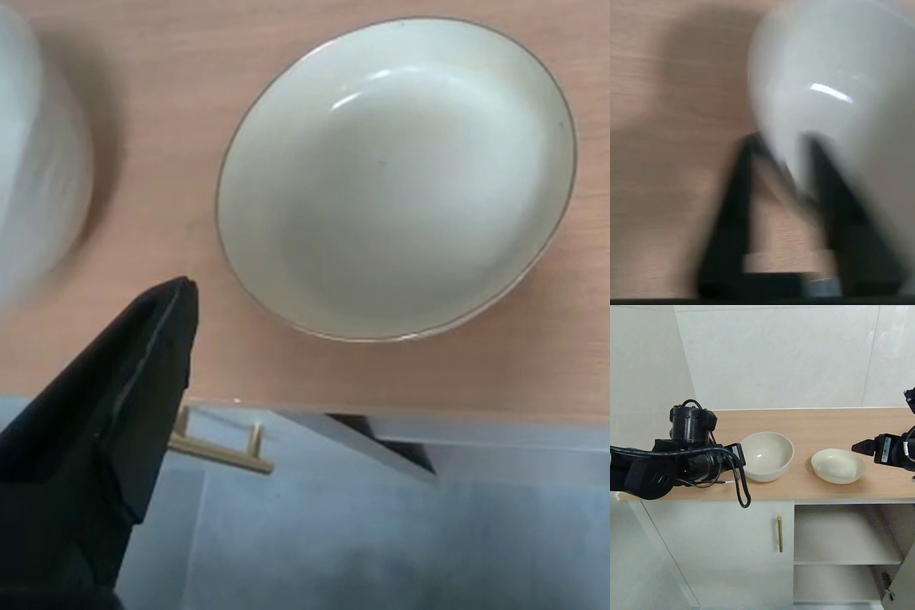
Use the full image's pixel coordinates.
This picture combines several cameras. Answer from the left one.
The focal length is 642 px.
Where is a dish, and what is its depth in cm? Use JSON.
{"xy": [399, 175], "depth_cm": 26.5}
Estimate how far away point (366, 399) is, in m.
0.231
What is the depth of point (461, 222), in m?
0.249
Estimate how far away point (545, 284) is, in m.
0.233
